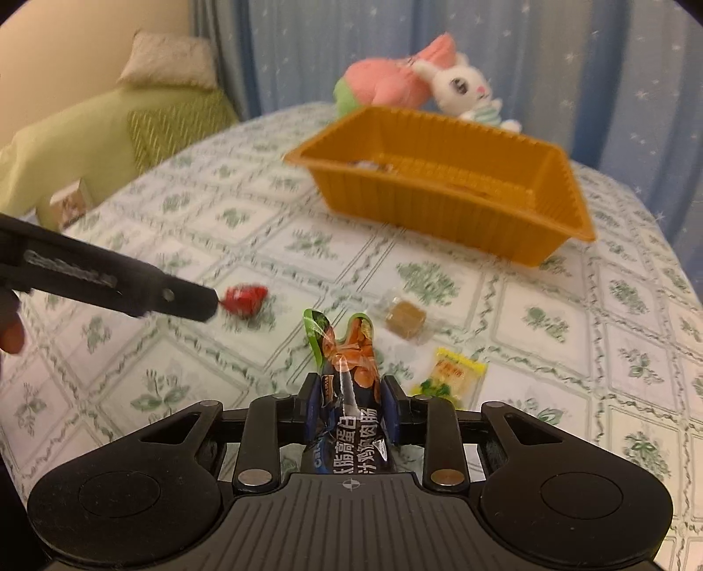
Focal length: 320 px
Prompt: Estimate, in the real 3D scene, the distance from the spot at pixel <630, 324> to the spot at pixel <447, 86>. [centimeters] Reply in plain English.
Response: distance from the spot at pixel <630, 324> to the spot at pixel <447, 86> is roughly 41.5 centimetres

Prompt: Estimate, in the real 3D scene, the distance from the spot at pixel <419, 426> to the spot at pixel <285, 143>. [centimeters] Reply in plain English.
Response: distance from the spot at pixel <419, 426> to the spot at pixel <285, 143> is roughly 48.5 centimetres

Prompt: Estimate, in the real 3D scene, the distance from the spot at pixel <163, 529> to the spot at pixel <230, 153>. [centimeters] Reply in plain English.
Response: distance from the spot at pixel <163, 529> to the spot at pixel <230, 153> is roughly 50.7 centimetres

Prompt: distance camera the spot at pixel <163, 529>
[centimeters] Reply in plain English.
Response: The camera's distance to the spot at pixel <163, 529> comes out to 3.8 centimetres.

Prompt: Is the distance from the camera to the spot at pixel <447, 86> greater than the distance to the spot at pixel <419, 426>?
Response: yes

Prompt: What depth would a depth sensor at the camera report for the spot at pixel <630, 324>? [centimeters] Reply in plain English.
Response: The camera sees the spot at pixel <630, 324> at a depth of 21.5 centimetres.

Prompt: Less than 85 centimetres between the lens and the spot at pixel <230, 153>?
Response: yes

